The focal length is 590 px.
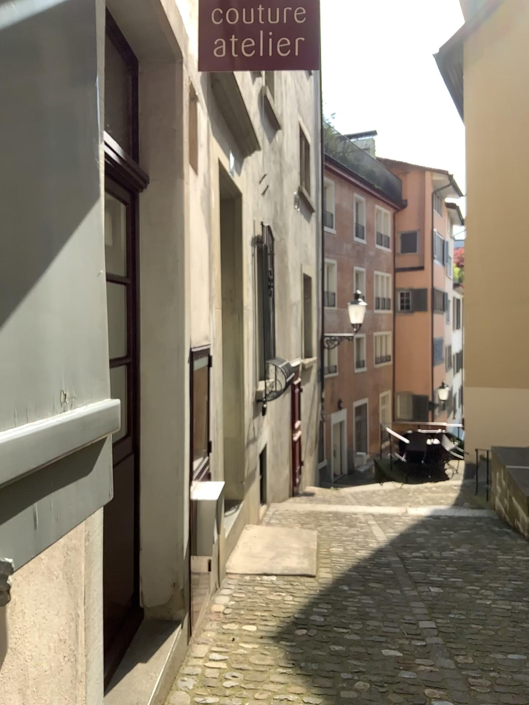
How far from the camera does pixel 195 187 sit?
125 inches

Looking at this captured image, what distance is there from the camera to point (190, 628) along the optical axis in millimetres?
3072

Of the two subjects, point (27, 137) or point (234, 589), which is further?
point (234, 589)

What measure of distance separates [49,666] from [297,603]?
2.55 m

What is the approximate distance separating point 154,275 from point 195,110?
1.02 m

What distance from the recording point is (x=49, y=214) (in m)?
1.10

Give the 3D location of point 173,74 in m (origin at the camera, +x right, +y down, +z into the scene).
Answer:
(-0.44, -1.32, 2.82)

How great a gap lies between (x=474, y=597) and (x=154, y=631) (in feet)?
7.09

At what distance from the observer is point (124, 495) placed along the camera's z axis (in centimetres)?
281

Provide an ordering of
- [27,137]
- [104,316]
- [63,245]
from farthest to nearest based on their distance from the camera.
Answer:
1. [104,316]
2. [63,245]
3. [27,137]

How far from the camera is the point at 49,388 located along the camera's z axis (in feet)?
3.59

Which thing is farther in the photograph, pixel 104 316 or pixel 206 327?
pixel 206 327

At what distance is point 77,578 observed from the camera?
1.48 meters

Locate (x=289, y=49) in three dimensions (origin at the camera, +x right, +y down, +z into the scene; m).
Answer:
(0.09, -1.12, 2.19)

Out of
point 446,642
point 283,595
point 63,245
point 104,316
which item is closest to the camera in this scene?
point 63,245

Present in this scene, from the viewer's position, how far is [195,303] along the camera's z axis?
10.3 feet

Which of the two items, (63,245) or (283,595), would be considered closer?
(63,245)

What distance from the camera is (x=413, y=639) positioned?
10.5 feet

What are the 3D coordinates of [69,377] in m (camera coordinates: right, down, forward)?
(-0.39, 0.05, 1.16)

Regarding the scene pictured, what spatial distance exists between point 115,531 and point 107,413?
164 centimetres

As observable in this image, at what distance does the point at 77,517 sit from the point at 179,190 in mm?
2069

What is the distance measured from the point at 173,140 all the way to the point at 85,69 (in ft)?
5.39

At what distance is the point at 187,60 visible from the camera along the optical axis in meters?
2.83
